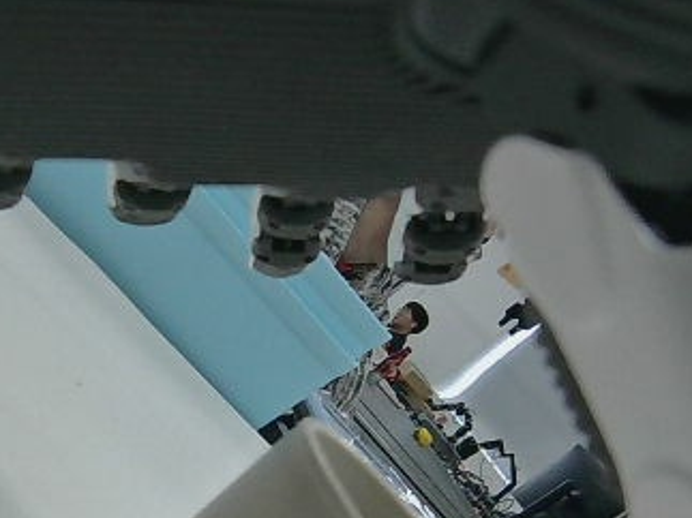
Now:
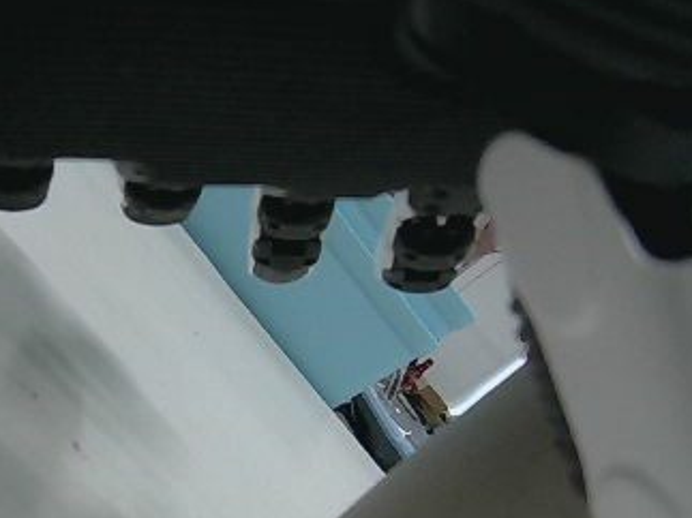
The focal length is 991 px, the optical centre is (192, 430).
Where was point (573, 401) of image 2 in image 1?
moved
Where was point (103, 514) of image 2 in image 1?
out of view
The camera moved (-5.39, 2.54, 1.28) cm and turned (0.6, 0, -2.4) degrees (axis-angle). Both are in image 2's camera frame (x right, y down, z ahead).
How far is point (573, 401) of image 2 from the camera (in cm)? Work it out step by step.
Same point in image 1: it moved, so can't triangulate
Estimated depth: about 11.2 cm
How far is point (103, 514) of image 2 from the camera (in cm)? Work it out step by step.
Same point in image 1: out of view, so can't triangulate
Estimated depth: about 21.5 cm
